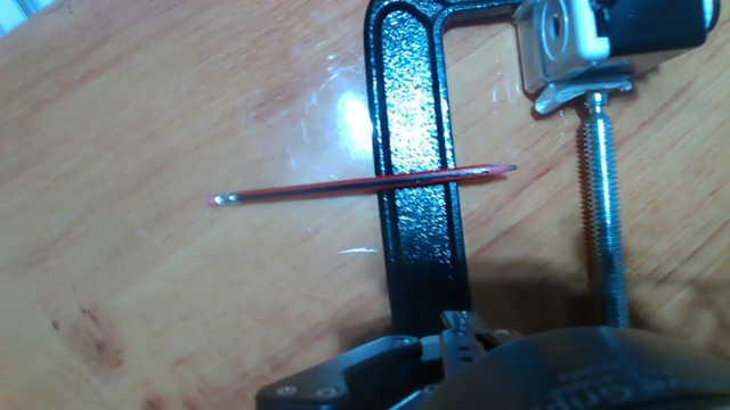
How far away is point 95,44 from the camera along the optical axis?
1.008 feet

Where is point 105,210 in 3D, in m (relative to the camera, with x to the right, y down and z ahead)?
(-0.158, 0.002, 0.308)

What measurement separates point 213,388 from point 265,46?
207mm

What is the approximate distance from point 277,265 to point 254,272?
14 mm

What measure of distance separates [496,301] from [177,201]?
200 mm

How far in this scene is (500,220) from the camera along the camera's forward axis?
309 millimetres

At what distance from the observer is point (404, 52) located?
295 mm

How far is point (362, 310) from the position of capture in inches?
12.17

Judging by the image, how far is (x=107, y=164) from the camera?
1.009 feet

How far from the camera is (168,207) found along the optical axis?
1.010 ft

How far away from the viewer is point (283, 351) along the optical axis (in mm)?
309

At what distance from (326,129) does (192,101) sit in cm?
8.1

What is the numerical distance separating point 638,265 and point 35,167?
0.363 meters

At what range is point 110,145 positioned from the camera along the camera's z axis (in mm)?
307

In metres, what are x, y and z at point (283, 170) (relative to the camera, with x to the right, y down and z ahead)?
(-0.053, -0.022, 0.308)

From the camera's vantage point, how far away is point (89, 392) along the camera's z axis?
30.8 centimetres

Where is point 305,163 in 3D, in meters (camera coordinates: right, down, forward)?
(-0.040, -0.026, 0.308)

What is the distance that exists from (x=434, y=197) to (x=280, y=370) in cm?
13.8
